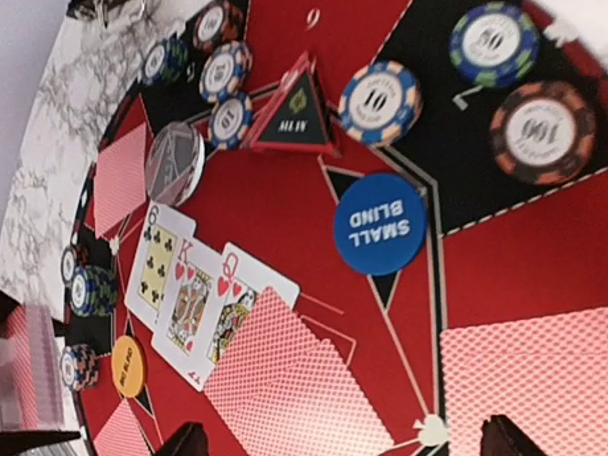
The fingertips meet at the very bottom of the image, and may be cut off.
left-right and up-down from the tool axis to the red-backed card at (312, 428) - 0.015m left / 0.107m down.
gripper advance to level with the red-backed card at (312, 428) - 0.086m.
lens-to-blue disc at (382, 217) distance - 0.212m.
